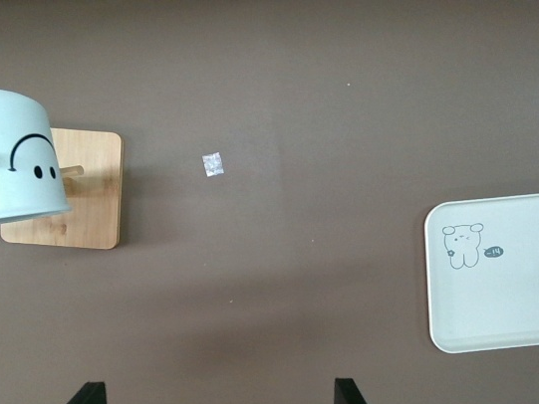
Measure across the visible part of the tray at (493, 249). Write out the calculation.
Real size: about 21.7 cm
Edges: (492, 199), (501, 348)
Size in pixels = sqrt((501 - 492)^2 + (348 - 199)^2) = 149 px
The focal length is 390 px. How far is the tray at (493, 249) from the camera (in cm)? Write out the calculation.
Distance from the camera = focal length * real size / size in pixels = 390 * 21.7 / 149 = 56.8 cm
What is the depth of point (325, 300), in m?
0.554
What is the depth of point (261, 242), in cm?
54.6
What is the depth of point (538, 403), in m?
0.572
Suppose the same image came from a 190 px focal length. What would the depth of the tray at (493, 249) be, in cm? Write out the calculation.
Distance from the camera = focal length * real size / size in pixels = 190 * 21.7 / 149 = 27.7 cm
